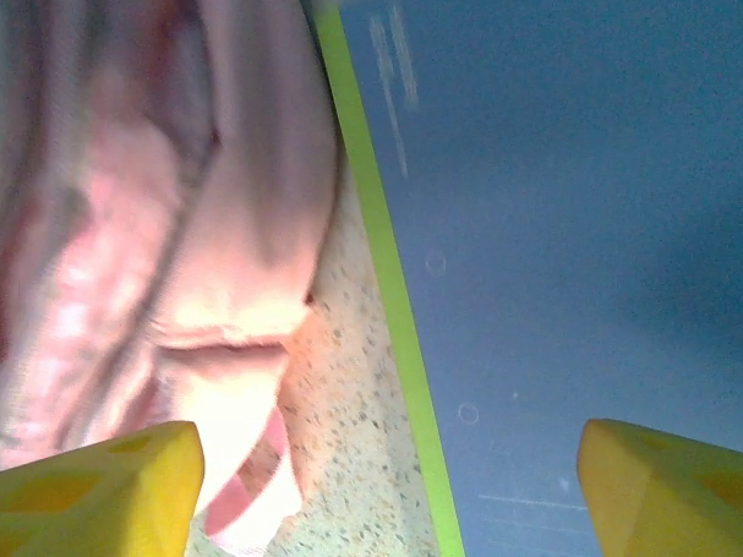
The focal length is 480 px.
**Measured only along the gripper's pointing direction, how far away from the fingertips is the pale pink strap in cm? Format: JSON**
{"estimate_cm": 6.5}

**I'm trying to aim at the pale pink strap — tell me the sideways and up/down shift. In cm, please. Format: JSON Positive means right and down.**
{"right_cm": -6.1, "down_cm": 11.5}

